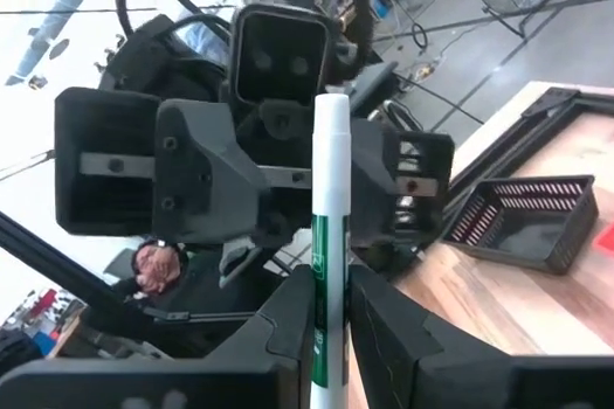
**Question:** what's the in-plane offset to the green-and-white marker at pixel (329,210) from the tool tip's line
(in millimetres)
**Answer:** Shift 1 mm to the left and 22 mm up.

**Question:** How far is the green-and-white marker from where the picture was taken, in millimetres?
**Answer:** Estimated at 97 mm.

